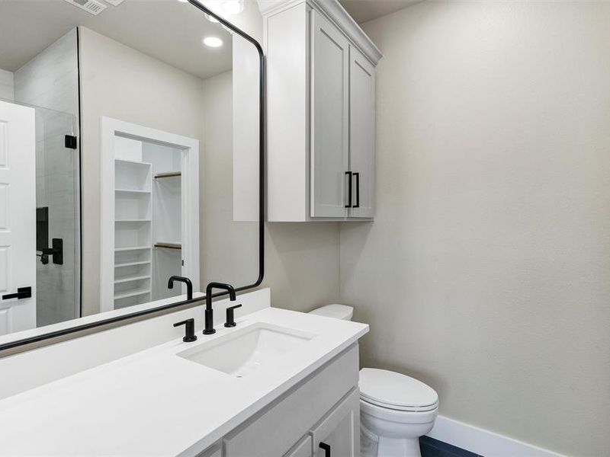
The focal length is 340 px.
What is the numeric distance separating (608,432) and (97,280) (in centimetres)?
225

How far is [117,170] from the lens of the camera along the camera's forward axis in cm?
104

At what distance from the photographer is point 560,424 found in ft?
5.62

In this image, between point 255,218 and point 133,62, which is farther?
point 255,218

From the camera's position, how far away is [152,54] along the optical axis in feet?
3.84

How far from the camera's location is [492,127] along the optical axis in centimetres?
185

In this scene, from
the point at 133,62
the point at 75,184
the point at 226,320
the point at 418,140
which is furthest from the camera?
the point at 418,140

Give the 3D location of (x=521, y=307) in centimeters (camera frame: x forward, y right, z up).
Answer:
(179, 112, -41)

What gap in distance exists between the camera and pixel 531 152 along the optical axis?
5.78 feet

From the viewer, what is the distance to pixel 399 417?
1.58 metres

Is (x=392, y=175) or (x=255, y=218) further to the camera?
(x=392, y=175)

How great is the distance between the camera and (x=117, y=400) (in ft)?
2.54

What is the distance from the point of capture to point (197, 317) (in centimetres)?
131

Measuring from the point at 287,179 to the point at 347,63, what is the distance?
74cm

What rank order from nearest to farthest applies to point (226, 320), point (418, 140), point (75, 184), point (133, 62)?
point (75, 184), point (133, 62), point (226, 320), point (418, 140)

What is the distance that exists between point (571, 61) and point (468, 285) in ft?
3.96

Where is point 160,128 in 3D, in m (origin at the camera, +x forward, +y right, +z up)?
(1.18, -0.51, 0.35)

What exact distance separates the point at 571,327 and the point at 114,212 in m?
2.06

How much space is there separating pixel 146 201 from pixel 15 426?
0.67m

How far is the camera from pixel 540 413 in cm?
176

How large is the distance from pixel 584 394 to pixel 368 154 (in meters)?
1.61

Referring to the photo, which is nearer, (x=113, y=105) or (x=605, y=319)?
(x=113, y=105)

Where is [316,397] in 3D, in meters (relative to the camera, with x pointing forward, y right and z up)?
(1.05, 0.03, -0.52)
